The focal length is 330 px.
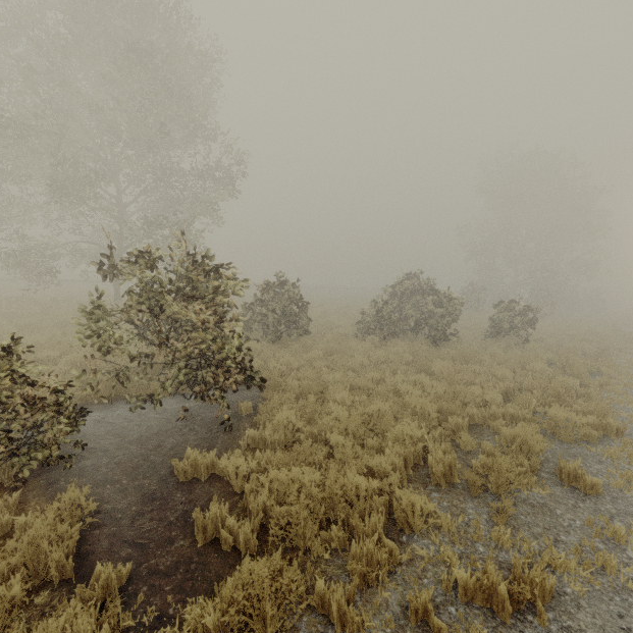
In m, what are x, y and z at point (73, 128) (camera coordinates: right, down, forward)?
(-13.42, -10.35, 17.97)

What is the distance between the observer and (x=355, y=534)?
3996 mm

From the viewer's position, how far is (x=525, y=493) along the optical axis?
4.93 metres

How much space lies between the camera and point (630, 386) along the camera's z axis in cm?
1071

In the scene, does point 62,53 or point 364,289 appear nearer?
point 62,53

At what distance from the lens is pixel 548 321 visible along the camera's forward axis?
26.3 meters

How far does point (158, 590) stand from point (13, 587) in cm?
122

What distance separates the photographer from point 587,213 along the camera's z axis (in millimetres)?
33876

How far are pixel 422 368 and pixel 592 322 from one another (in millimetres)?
26819

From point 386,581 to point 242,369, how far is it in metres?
4.15

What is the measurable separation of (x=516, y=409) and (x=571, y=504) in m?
3.21

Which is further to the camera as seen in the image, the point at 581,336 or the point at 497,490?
the point at 581,336

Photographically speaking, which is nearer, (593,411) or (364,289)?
(593,411)

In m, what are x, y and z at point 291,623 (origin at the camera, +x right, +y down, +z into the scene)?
(-0.23, 2.79, 2.96)

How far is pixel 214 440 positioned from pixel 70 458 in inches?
87.6

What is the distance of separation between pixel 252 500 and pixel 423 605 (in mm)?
2090

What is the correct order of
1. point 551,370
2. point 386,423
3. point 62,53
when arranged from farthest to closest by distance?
1. point 62,53
2. point 551,370
3. point 386,423

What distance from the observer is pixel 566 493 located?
198 inches

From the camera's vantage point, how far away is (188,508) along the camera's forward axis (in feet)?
14.6

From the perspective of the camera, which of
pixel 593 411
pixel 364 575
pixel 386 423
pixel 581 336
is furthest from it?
pixel 581 336

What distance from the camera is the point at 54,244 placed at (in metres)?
20.4

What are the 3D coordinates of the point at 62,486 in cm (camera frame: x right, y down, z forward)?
(-368, 248, 470)

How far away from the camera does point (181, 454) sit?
18.7 ft
